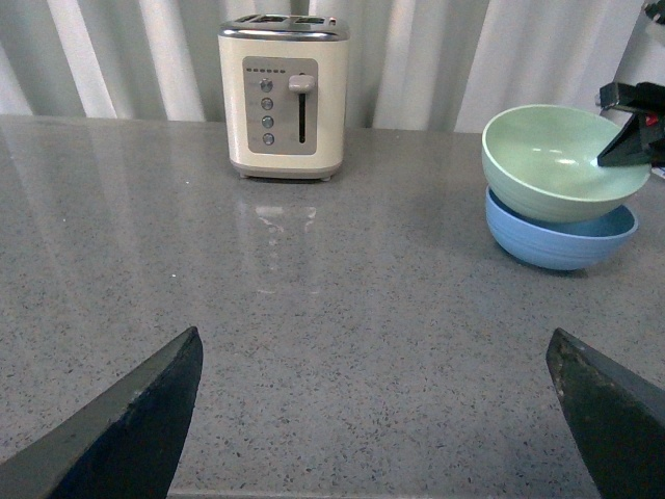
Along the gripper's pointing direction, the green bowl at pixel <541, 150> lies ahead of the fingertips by 13.5 inches.
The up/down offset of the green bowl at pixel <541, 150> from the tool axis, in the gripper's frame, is 1.9 inches down.
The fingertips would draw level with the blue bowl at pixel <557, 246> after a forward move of 9.0 inches.
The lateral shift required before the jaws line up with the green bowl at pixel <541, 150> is 8.2 inches right.
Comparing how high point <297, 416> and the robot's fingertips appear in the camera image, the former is lower.
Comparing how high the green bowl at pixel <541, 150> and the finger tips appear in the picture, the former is higher.
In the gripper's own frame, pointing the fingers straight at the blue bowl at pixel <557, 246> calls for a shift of 7.2 inches right and 3.9 inches down.
